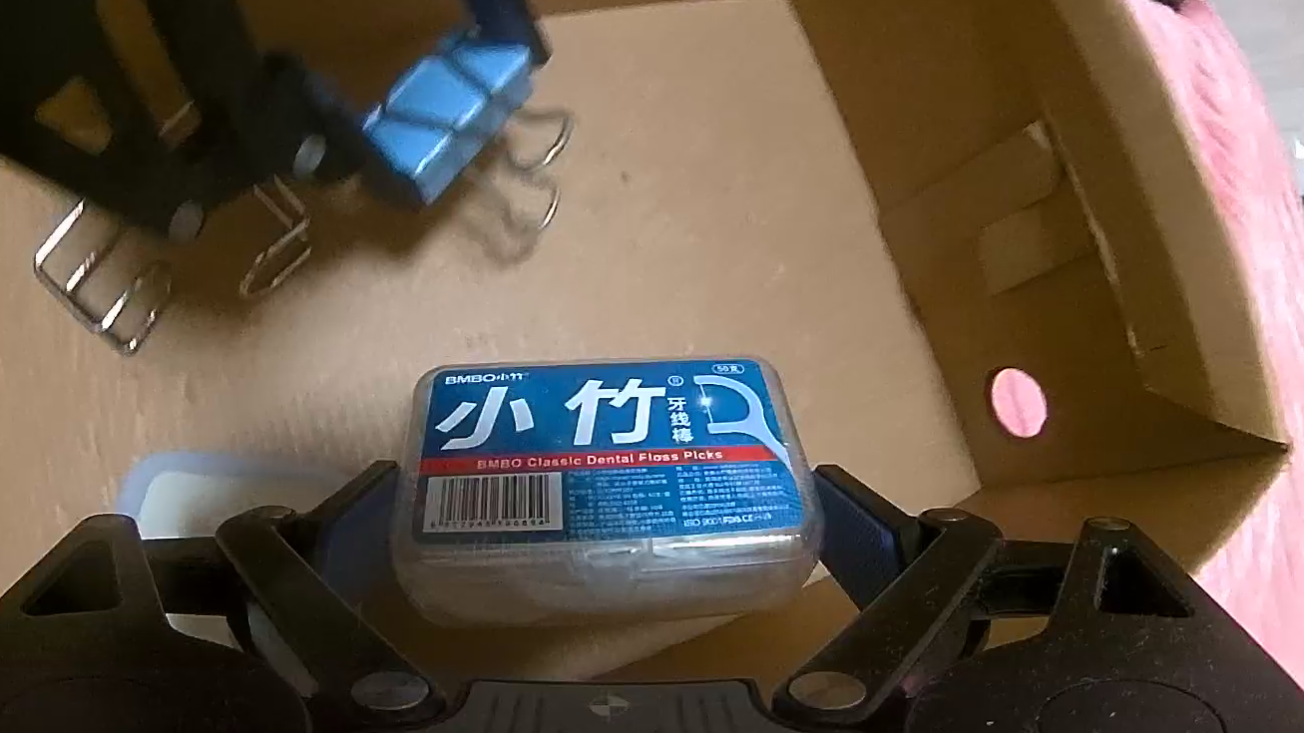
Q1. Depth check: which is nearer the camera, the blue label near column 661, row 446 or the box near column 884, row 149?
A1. blue label

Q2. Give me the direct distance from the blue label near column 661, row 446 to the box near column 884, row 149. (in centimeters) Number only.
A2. 14.8

